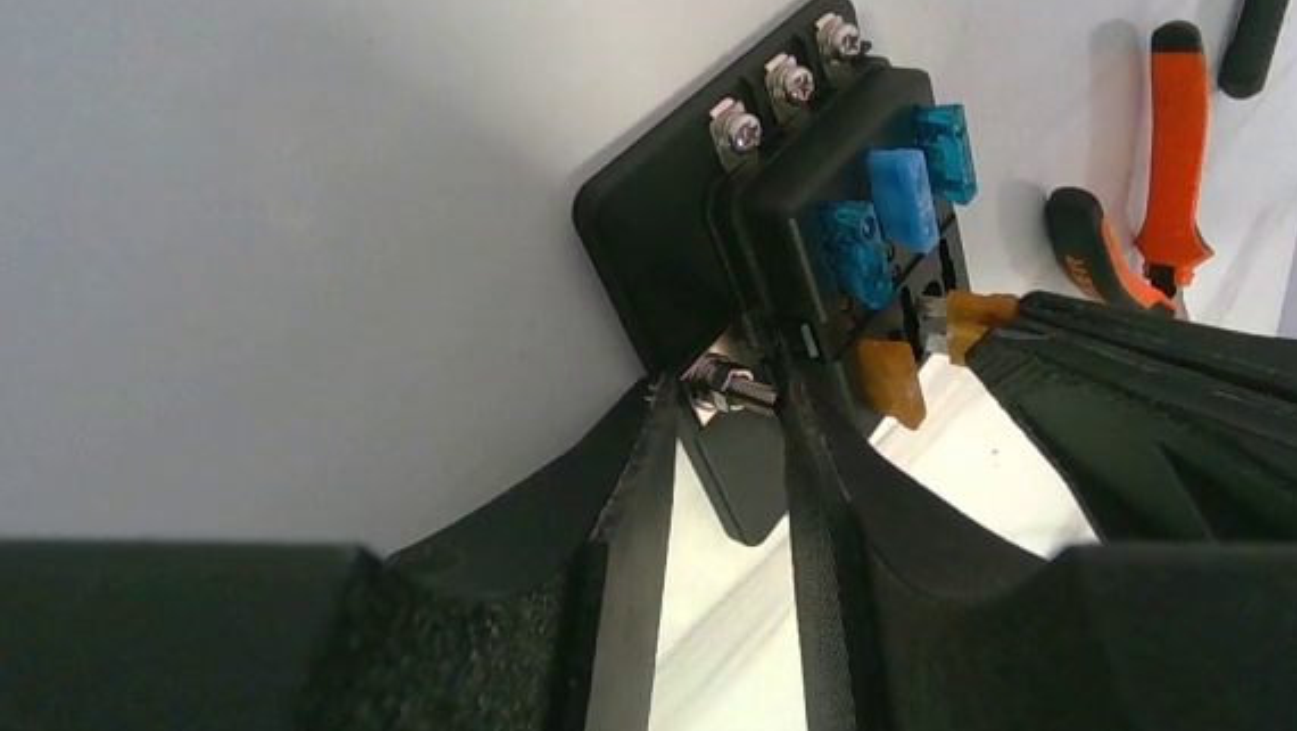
How far is the small amber fuse at pixel 888,363 from me, looking through this camera (millimeters)? A rough figure will do. Number only.
Answer:
155
From this photo, how wide is the small amber fuse at pixel 888,363 (millimeters)? A rough figure will do. Number only.
Answer:
10
